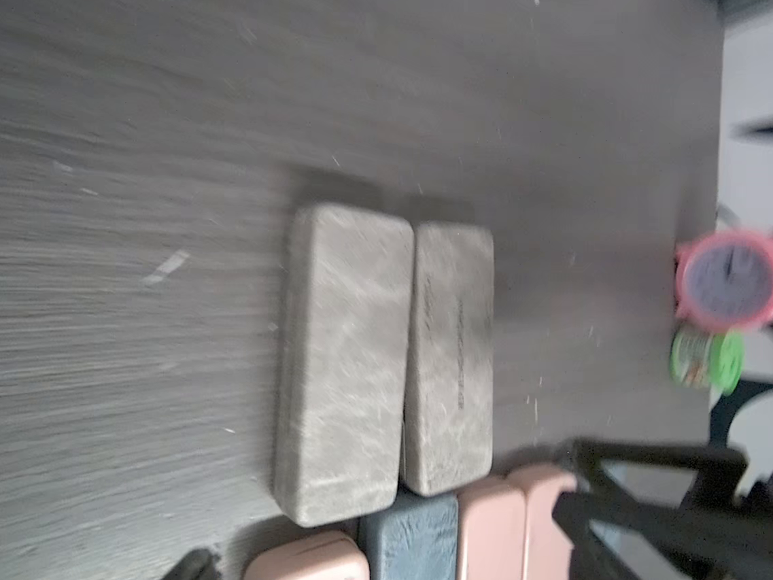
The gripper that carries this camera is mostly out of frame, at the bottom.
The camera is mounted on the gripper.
Input: Work out how much the end effector should move sideways and vertically to point at the grey case near <351, 246>.
Output: Shift it 1.7 cm left and 1.2 cm up.
Input: Report the distance the grey case near <351, 246> lies ahead of the fingertips along the gripper's heading.
Output: I'd say 17.0 cm.
